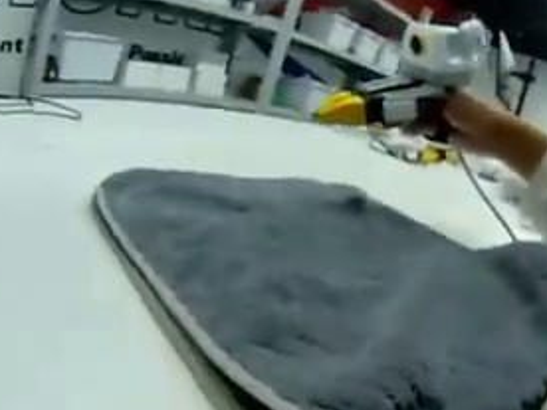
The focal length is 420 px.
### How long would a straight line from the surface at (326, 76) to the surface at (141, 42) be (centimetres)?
Approx. 191.1 cm

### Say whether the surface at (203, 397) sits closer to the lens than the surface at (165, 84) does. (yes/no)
Yes

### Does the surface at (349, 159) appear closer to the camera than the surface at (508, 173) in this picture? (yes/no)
Yes

